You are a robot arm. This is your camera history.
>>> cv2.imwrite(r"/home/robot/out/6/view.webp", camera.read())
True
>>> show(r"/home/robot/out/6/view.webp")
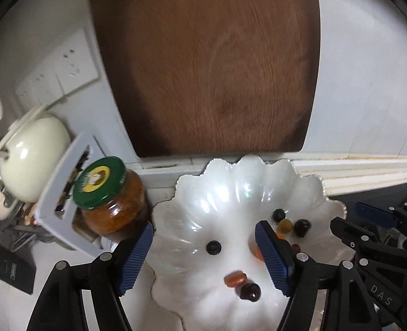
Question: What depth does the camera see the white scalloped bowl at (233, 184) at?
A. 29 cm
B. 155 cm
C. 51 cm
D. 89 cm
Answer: A

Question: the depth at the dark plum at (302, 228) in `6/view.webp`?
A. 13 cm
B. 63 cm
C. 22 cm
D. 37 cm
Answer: C

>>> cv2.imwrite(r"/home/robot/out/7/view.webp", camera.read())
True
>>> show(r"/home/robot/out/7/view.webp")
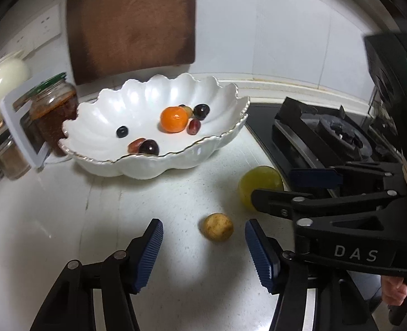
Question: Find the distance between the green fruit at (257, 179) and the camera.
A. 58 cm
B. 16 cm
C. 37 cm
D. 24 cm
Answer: B

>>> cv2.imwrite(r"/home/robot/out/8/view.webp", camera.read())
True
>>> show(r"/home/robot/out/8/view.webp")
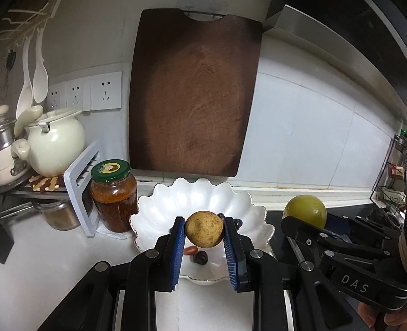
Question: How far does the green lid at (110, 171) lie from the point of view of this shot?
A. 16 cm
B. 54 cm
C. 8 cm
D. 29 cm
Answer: D

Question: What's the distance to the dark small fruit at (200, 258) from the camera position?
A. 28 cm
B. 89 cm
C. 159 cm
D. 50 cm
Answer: A

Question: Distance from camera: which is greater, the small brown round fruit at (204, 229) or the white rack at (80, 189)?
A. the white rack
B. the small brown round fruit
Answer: A

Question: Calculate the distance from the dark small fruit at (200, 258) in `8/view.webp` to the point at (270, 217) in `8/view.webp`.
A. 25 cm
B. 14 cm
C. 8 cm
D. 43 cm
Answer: A

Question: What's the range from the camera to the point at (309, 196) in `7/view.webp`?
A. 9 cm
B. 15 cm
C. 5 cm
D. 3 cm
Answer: A

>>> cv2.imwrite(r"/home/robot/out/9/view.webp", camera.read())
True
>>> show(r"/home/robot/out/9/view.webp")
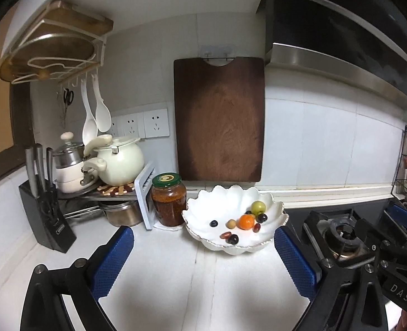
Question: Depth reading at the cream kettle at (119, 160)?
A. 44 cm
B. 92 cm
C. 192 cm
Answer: A

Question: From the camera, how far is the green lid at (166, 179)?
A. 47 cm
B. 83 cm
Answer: A

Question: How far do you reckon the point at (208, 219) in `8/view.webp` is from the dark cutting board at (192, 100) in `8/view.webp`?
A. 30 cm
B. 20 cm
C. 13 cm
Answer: A

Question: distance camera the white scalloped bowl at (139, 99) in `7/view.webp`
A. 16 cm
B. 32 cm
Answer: B

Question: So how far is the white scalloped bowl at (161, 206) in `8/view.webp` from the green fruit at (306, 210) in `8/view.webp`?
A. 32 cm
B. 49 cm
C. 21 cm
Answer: A

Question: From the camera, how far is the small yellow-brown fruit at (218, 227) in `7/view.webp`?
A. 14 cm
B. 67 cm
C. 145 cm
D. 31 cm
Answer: A

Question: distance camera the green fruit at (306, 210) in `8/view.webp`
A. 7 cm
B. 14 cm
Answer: B

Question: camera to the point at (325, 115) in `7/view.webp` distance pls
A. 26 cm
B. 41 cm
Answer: A

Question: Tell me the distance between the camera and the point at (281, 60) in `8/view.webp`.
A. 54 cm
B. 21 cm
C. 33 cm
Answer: C

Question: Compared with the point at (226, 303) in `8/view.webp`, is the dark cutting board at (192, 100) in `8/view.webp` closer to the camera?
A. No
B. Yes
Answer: A

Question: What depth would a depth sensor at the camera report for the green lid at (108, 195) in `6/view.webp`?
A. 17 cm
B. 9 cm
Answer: A

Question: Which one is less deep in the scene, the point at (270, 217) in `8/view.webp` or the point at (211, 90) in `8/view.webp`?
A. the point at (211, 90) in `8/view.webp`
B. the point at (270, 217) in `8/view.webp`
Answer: A

